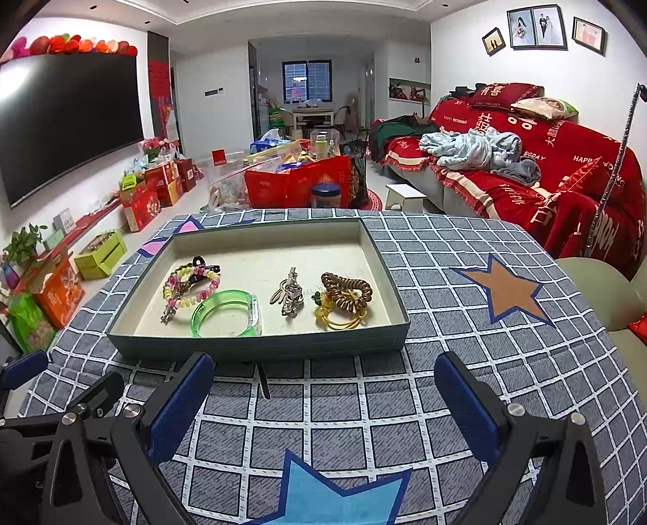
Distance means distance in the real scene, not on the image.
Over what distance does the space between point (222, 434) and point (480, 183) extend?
4.585 feet

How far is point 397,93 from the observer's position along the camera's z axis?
383.9 centimetres

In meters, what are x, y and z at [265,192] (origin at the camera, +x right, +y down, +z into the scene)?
(-0.178, -0.216, 0.778)

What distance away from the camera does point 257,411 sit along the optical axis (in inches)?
6.82

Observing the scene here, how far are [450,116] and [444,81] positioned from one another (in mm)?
900

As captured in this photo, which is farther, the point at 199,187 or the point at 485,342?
the point at 199,187

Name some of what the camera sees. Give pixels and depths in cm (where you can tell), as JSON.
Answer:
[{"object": "green bangle", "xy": [225, 313]}, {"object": "pink-yellow coil hair tie", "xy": [191, 283]}, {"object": "thin dark pin", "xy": [264, 381], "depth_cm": 19.6}, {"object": "shallow grey-green tray", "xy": [262, 345], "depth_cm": 19.9}, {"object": "red sofa", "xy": [543, 172]}]

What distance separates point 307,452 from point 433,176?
5.574 ft

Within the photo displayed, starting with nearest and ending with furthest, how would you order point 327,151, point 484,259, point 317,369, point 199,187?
point 317,369 → point 484,259 → point 327,151 → point 199,187

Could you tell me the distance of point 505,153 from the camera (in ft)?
3.998

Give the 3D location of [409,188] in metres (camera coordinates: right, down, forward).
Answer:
(0.611, -0.538, 1.760)

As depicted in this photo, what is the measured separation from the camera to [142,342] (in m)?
0.190

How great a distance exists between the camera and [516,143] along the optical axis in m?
1.245

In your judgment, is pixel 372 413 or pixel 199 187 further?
pixel 199 187

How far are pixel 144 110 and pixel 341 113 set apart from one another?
4233 mm

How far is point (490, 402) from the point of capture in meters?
0.058

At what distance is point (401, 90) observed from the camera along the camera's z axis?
3.795 m

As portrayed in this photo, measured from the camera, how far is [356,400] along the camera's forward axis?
0.593 feet
